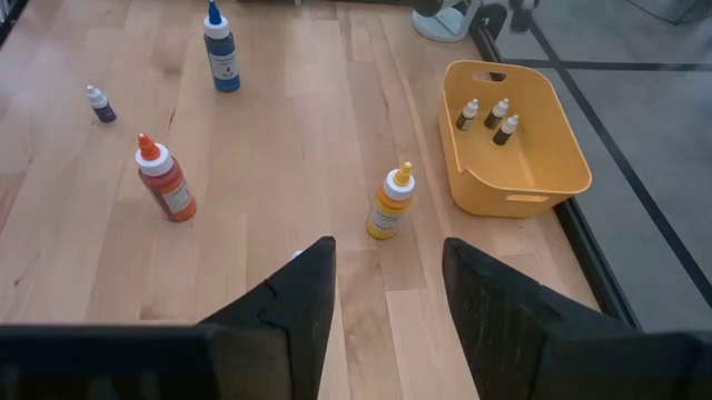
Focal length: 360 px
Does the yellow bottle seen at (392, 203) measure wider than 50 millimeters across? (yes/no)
No

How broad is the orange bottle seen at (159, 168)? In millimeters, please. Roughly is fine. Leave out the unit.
33

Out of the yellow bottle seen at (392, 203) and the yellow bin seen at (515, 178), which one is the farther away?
yellow bin

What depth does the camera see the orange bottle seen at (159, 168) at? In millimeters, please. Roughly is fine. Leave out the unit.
314

